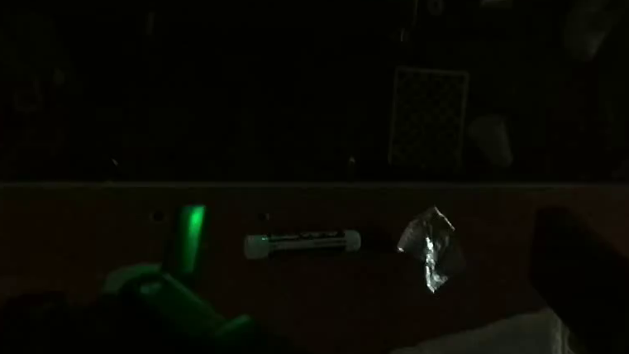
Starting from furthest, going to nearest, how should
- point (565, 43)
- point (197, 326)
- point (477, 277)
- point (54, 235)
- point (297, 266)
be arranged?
point (565, 43) > point (477, 277) > point (297, 266) > point (54, 235) > point (197, 326)

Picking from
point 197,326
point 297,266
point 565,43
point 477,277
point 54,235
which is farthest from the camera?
point 565,43

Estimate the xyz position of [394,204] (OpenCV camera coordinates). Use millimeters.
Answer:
(65, 23, 512)

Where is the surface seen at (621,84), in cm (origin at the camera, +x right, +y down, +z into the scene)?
(72.4, -22.1, 150.5)

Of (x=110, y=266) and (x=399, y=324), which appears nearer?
(x=110, y=266)

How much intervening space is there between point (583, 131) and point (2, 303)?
138.5cm

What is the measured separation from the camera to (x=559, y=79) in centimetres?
146.3

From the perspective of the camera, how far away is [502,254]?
1.822 feet

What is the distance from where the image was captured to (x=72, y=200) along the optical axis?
42.9 centimetres

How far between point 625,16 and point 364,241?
127.2 centimetres

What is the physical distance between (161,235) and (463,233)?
0.842 feet

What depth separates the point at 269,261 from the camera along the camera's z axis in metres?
0.484

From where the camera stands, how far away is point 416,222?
20.30 inches

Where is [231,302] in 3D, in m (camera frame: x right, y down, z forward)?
(-0.066, 0.098, 0.479)

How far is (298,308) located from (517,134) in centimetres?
108.2

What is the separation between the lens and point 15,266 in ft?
1.385

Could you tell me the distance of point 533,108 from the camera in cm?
145.3

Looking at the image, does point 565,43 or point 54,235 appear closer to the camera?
point 54,235

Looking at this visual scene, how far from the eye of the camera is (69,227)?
1.412 ft

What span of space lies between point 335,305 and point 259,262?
0.077m

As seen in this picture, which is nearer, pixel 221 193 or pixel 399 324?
pixel 221 193

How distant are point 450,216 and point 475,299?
81mm

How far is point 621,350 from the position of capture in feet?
0.317
